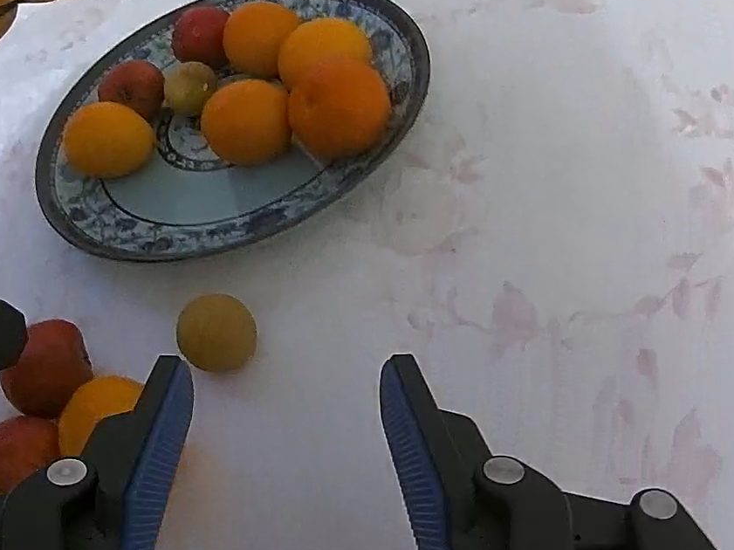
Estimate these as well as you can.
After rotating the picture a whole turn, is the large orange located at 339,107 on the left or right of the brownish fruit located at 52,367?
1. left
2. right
2
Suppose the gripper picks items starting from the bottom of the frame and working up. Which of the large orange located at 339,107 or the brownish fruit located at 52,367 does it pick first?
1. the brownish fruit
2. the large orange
1
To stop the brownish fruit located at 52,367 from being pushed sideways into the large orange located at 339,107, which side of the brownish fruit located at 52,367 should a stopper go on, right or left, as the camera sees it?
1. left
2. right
2
